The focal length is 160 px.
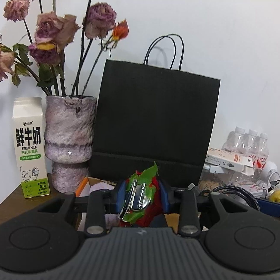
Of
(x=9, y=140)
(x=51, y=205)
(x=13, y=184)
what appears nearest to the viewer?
(x=51, y=205)

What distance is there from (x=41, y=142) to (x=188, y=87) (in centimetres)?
34.0

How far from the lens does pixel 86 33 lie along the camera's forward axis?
0.224 metres

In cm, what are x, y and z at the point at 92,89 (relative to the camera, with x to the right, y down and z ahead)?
(-13.2, -14.1, 41.8)

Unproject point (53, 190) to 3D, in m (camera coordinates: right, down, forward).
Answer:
(-0.230, 0.132, 0.368)

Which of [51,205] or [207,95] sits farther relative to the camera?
[207,95]

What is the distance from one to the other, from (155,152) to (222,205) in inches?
10.63

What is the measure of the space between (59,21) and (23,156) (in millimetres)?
277

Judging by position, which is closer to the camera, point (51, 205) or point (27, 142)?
point (51, 205)

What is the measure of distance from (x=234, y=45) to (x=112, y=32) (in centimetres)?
41.7

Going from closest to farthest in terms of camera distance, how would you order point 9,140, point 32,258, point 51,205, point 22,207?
point 32,258
point 51,205
point 22,207
point 9,140

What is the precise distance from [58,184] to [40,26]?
35.3 cm

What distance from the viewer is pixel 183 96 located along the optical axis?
31.9 cm

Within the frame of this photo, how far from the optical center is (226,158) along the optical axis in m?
0.357

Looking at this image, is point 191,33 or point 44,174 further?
point 191,33

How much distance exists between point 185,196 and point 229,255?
0.184 ft

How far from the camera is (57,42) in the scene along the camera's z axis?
20.7 centimetres

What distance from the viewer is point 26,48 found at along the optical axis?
0.867 ft

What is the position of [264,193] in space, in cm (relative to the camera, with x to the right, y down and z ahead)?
(47.3, 19.9, 45.1)

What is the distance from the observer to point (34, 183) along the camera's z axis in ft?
1.030

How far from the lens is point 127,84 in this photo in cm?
31.6

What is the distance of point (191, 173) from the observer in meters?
0.356

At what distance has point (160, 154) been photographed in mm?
348
